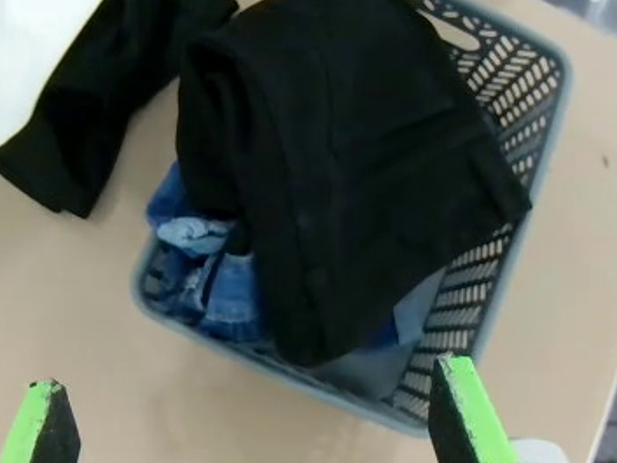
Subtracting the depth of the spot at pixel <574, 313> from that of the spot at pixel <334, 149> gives -17.3 centimeters.
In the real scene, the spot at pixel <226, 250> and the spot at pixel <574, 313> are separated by 34.2 centimeters, point to point.
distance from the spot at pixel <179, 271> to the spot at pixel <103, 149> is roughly 15.7 centimeters
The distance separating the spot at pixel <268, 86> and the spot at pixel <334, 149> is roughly 7.1 centimeters.
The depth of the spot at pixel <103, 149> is 51.0 centimeters.
